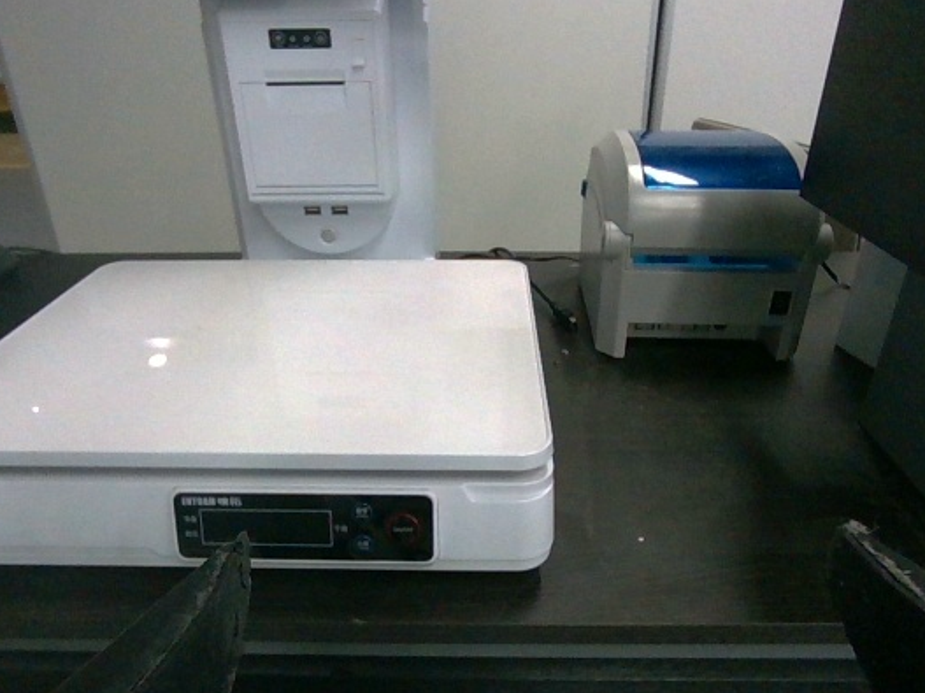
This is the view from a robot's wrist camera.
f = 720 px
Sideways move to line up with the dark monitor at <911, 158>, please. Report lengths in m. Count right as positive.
+0.218
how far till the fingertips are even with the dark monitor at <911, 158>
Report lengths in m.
0.315
